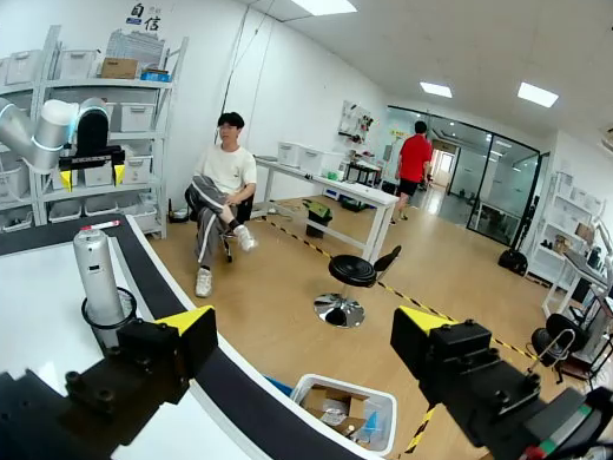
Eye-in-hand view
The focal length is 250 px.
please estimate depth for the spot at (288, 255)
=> Approximately 2.38 meters
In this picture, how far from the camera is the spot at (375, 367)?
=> Approximately 1.27 meters
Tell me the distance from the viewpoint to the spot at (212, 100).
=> Approximately 2.33 meters
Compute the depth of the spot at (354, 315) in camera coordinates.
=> Approximately 1.70 meters
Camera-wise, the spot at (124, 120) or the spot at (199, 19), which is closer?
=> The spot at (124, 120)
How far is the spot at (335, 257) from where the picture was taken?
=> Approximately 1.66 meters
